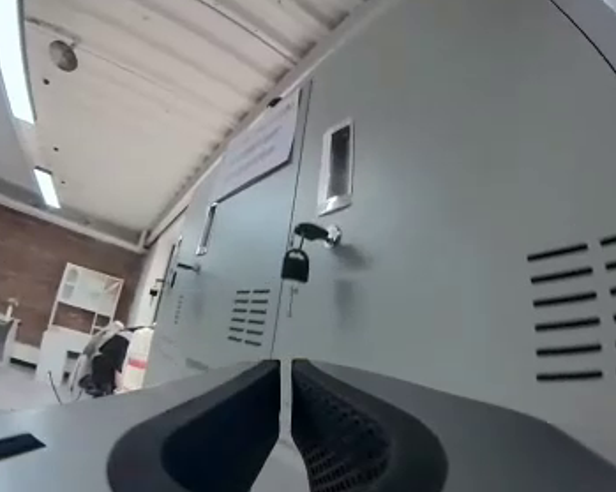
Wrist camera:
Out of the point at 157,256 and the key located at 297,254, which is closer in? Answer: key located at 297,254
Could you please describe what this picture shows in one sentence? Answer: A black two-fingered gripper points up at a row of grey metal lockers with vents and keys, in a room with a white ceiling and a brick wall in the background.
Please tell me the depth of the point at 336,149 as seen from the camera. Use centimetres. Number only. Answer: 26.4
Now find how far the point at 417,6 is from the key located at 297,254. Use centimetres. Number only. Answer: 31.0
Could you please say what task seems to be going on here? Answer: The gripper seems to be approaching a locker, possibly to turn its key or open its door.
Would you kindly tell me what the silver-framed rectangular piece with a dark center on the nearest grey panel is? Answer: It appears to be a recessed handle or label holder with a metal frame.
